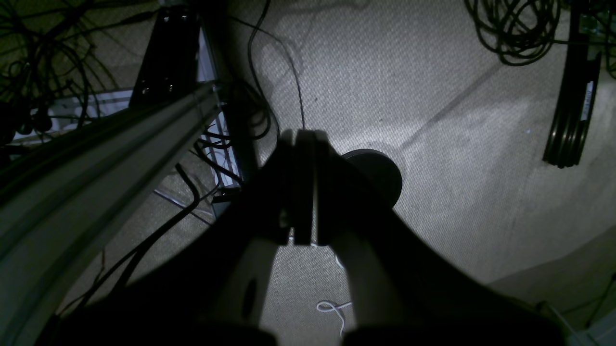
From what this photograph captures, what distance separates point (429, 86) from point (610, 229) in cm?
99.3

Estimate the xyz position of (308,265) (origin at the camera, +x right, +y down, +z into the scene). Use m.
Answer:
(0.003, 0.298, 0.853)

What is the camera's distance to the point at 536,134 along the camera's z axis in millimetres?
739

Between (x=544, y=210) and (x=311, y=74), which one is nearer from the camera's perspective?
(x=311, y=74)

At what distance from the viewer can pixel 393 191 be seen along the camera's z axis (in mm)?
738

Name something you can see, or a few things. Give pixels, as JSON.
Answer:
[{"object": "metal frame rail", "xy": [96, 144]}]

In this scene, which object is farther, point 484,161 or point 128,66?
point 484,161

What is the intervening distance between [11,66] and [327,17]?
64.9 cm

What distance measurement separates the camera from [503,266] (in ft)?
3.205

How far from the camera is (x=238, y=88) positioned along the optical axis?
590mm

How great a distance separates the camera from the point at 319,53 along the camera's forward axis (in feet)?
1.904

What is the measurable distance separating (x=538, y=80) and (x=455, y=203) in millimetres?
388

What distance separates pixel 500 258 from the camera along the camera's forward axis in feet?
3.125

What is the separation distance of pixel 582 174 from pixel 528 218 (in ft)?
0.679

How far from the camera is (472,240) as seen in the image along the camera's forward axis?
895 mm

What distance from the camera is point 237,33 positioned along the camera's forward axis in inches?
21.47

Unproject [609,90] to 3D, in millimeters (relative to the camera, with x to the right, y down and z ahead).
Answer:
(828, -229, 707)
